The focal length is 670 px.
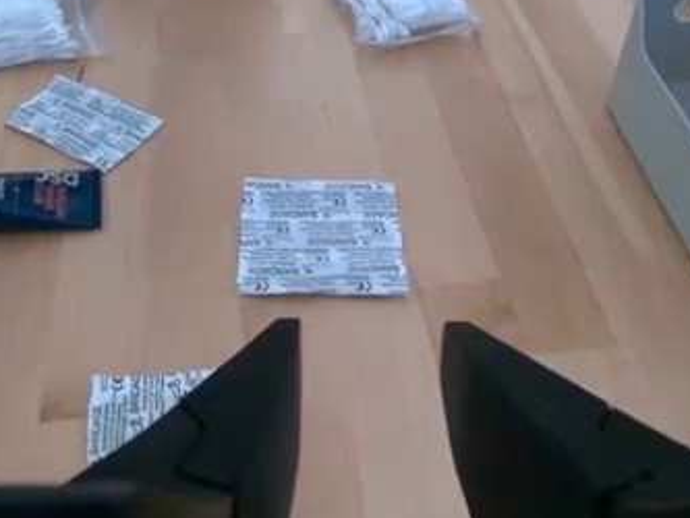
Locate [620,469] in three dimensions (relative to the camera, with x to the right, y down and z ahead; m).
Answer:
(0.025, 0.019, 0.064)

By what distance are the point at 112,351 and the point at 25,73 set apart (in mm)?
239

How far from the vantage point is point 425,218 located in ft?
1.279

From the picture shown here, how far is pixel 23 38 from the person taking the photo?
454 mm

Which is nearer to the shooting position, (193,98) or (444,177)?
(444,177)

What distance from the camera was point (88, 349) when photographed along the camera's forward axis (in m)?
0.326

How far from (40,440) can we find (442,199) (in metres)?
0.248

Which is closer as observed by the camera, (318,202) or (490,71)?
(318,202)

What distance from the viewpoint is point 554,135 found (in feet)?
1.443

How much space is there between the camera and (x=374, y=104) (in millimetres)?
449

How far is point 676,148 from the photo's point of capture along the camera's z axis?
0.377m

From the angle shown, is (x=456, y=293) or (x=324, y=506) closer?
(x=324, y=506)

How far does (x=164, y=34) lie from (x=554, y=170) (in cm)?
29.2

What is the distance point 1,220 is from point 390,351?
0.723 feet

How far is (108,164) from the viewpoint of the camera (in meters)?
0.401

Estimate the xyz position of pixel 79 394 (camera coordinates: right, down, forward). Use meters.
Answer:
(-0.124, 0.063, 0.311)

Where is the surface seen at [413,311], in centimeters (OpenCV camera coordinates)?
(3.5, 2.7, 35.0)

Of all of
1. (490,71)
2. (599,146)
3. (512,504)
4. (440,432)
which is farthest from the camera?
(490,71)

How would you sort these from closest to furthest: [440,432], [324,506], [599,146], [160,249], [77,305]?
1. [324,506]
2. [440,432]
3. [77,305]
4. [160,249]
5. [599,146]

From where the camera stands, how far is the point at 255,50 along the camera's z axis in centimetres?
47.8

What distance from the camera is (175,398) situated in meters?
0.312

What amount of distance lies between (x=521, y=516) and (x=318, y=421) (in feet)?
0.782

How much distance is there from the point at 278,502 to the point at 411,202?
1.065 feet
